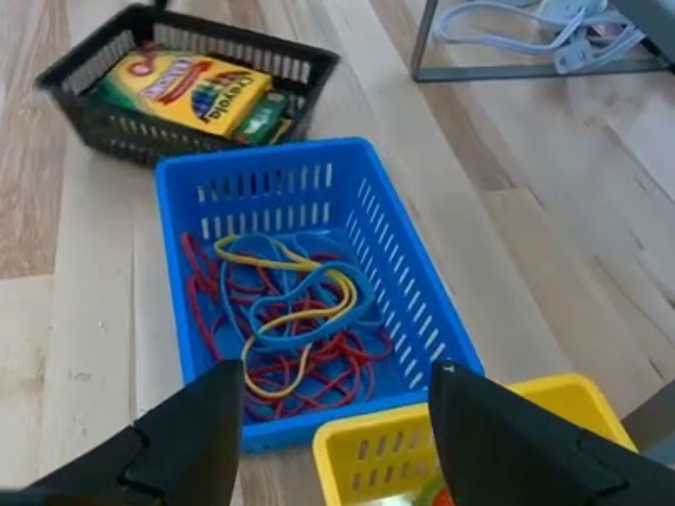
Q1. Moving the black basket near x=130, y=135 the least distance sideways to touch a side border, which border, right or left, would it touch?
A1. left

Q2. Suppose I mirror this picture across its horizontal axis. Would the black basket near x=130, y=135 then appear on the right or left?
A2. left

